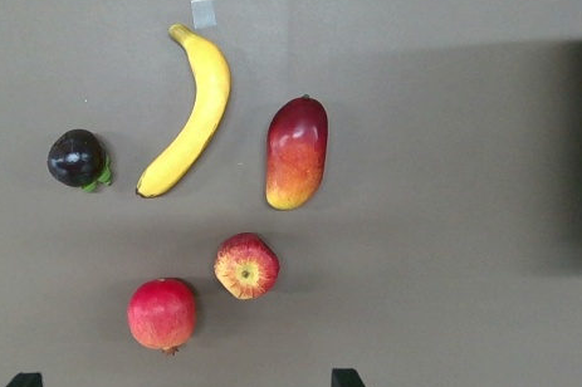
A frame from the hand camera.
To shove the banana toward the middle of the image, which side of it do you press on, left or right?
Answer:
left
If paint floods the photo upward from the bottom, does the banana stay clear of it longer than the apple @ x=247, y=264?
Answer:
yes
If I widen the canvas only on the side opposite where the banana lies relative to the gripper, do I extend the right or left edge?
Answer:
right
